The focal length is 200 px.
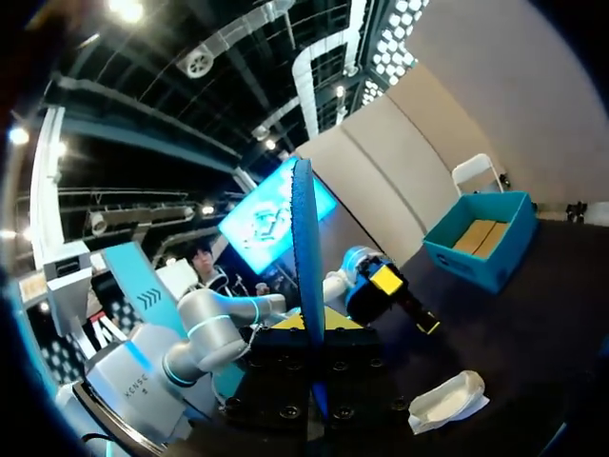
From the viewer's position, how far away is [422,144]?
6.809 ft

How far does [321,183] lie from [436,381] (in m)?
1.796

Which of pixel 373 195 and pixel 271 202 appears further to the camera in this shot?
pixel 373 195

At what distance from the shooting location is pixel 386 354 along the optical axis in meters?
0.549

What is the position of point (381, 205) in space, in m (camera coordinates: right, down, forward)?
(0.681, -0.313, 2.083)

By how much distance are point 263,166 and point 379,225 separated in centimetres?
495.6

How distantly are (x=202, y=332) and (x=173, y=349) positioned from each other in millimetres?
157

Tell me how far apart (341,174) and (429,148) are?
1.262 m

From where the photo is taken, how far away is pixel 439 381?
321 millimetres

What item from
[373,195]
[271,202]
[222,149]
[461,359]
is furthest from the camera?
[222,149]

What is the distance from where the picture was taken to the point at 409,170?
2124mm

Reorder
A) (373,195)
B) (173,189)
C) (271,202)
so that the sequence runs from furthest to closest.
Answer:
(173,189) > (373,195) > (271,202)

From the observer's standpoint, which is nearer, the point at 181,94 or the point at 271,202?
the point at 271,202

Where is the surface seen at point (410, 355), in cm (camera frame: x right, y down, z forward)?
(27.5, 36.1, 47.0)

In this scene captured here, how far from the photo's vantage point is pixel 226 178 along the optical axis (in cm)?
514.9

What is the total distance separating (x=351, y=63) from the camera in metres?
3.954

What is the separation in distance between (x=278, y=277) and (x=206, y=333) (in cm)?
198.6

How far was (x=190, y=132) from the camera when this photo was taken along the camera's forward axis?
3.332 meters

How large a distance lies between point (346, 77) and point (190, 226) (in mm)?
6343

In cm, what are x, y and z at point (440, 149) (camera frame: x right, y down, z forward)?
(150.5, -105.0, 198.2)

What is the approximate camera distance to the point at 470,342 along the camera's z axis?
34.2cm

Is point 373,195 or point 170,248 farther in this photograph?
point 170,248

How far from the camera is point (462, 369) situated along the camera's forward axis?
295mm
